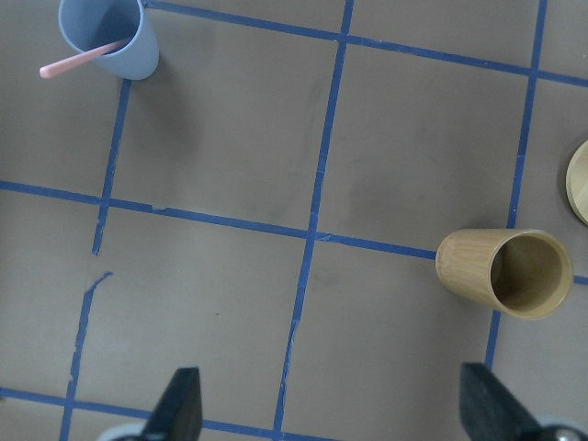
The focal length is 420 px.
<question>Q: lateral offset of the cup at (515,271) from the end effector's fingertips.</question>
<answer>232 millimetres right.</answer>
<question>How far ahead, along the approach direction, is the cup at (515,271) from the gripper fingers?</question>
<answer>Roughly 310 millimetres.</answer>
